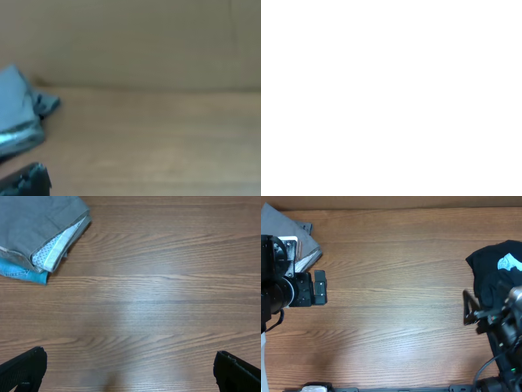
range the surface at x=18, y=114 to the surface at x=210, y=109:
44.1 centimeters
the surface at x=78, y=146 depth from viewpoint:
67.7 centimeters
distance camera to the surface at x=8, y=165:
69.2 centimeters
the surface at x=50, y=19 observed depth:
76.0 centimeters
